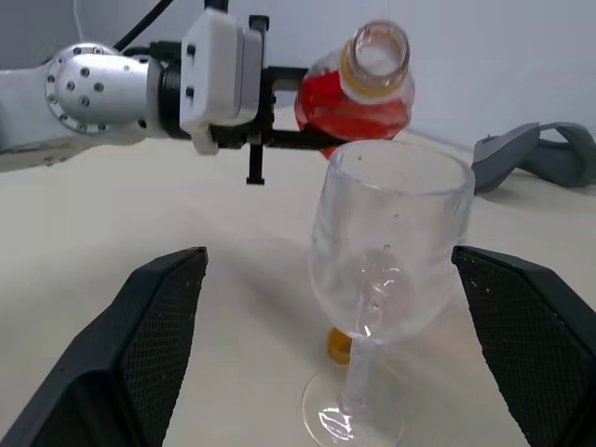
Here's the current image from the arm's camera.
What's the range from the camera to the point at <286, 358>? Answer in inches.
About 10.6 in.
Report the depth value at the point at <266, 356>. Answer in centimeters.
The depth is 27.2 cm.
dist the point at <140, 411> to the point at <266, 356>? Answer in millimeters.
roughly 219 mm
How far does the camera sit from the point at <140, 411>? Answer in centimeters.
Around 6.3 cm.
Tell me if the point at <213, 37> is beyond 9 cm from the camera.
yes
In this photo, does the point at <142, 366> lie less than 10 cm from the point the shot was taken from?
yes
